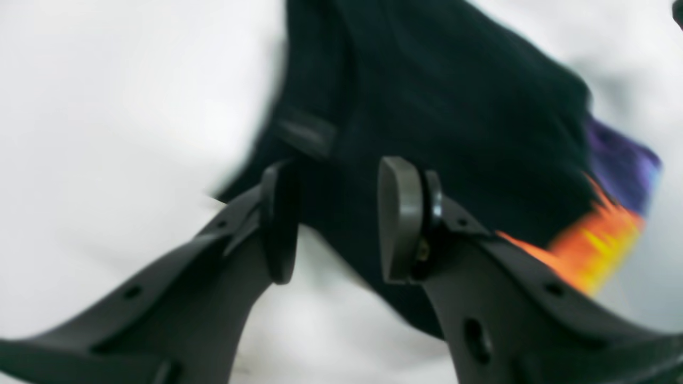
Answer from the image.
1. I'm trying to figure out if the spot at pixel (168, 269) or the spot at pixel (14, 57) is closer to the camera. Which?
spot at pixel (168, 269)
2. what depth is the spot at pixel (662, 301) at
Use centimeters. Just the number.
18.5
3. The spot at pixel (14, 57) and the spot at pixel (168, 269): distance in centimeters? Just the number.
29.7
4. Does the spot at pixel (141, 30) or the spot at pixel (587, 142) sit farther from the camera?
spot at pixel (141, 30)
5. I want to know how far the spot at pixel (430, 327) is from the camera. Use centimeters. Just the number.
20.6
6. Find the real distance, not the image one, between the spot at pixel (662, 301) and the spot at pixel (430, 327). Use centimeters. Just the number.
15.1
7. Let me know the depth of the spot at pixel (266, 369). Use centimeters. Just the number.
22.5
